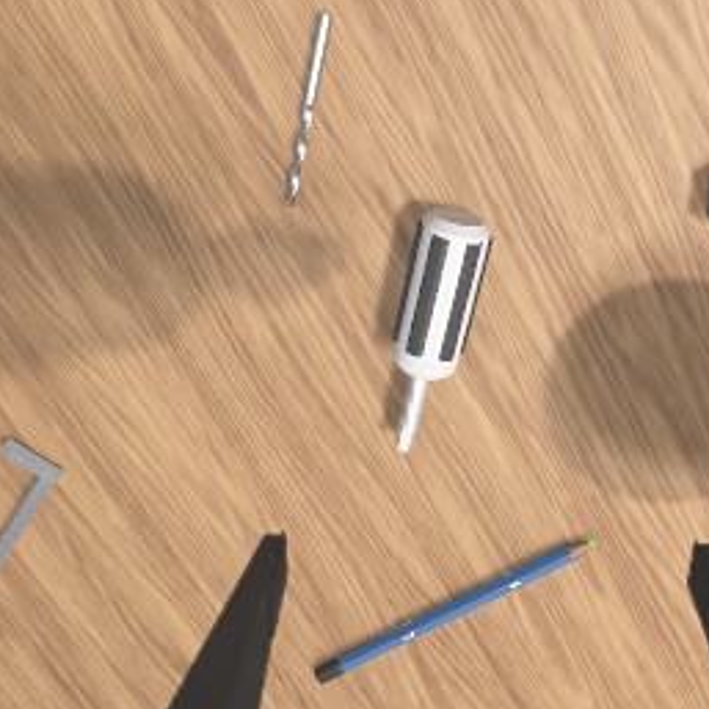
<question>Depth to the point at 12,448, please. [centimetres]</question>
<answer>37.8 centimetres.</answer>
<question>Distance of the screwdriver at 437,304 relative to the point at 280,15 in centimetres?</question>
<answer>Best guess: 11.3 centimetres.</answer>
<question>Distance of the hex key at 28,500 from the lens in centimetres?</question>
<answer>It's 38.8 centimetres away.</answer>
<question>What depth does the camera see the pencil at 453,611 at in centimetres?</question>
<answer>38.0 centimetres from the camera.</answer>
